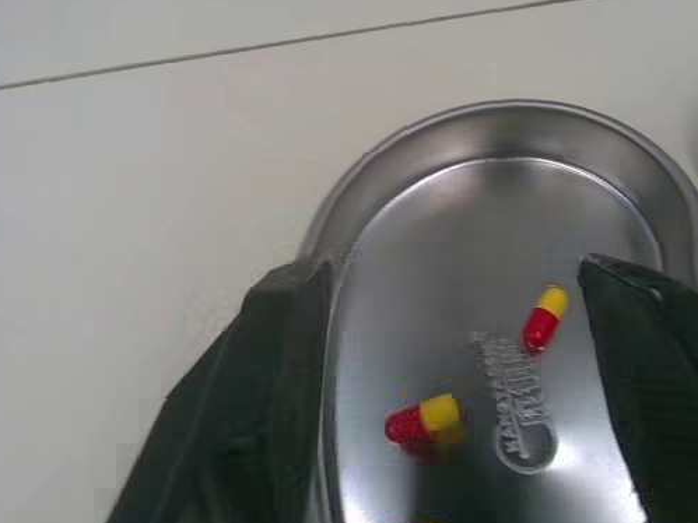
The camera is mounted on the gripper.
<question>Would the robot find the red-yellow capsule narrow enough for its fingers, which open to 23 mm? Answer in JSON.</question>
<answer>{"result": true}</answer>
<question>How far should the red-yellow capsule near x=417, y=428 move left/right, up/down and forward/back, in the camera's frame, to reach where the tray near x=477, y=209 is? Report lengths in millimeters. Use signs: + is left and down and forward. Answer in JSON.</question>
<answer>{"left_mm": -20, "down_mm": -56, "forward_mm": 43}</answer>
